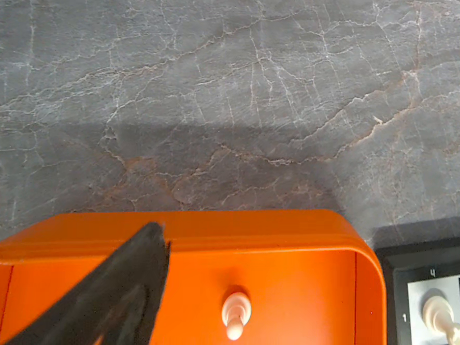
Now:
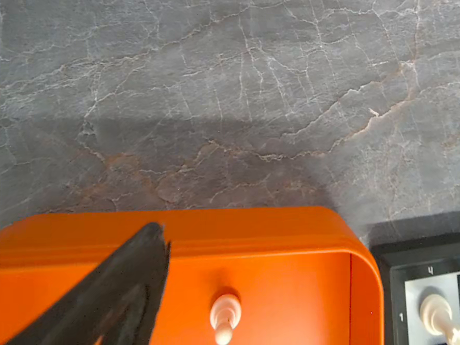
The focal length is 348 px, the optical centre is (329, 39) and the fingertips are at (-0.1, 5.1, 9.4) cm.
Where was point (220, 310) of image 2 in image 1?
[231, 307]
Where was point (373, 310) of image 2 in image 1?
[376, 307]
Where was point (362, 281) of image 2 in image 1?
[366, 278]
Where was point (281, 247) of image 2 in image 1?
[289, 243]
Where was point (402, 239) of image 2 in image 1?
[405, 242]
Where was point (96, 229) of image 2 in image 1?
[115, 227]
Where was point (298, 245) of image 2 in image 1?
[304, 243]
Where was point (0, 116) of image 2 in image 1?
[30, 121]
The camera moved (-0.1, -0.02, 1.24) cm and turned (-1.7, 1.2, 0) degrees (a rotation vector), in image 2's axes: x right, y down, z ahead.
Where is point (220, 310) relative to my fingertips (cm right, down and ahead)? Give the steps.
Match in image 1: (231, 307)
Lens distortion: small
Corrected for the turn = (231, 307) rotated by (1.7, -1.2, 0) degrees = (225, 292)
Parallax in y = 292 - 310 = -18 px
Pixels from centre = 292 - 39 = 253 px
Depth = (focal length * move down - pixels from centre * move ahead) / parallax = (348 * (-0.02) - 253 * 1.24) / (-18) = (-6.96 - 313.72) / (-18) = -320.68 / (-18) = 17.8 cm
Right of the camera ~ -5.6 cm
Down from the camera ~ 12.9 cm
From the fingertips = (right, down, depth) - fingertips = (-5.6, 12.9, 17.8) - (-0.1, 5.1, 9.4) = (-5.5, 7.8, 8.4) cm
Would the fingertips close on that exact spot? no
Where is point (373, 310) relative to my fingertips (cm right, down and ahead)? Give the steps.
Match in image 1: (376, 307)
Lens distortion: small
Corrected for the turn = (376, 307) rotated by (1.7, -1.2, 0) degrees = (368, 290)
Parallax in y = 290 - 310 = -20 px
Pixels from centre = 290 - 39 = 251 px
Depth = (focal length * move down - pixels from centre * move ahead) / parallax = (348 * (-0.02) - 251 * 1.24) / (-20) = (-6.96 - 311.24) / (-20) = -318.2 / (-20) = 15.9 cm
Right of the camera ~ 2.0 cm
Down from the camera ~ 11.5 cm
From the fingertips = (right, down, depth) - fingertips = (2.0, 11.5, 15.9) - (-0.1, 5.1, 9.4) = (2.1, 6.4, 6.5) cm
Would the fingertips close on that exact spot? no
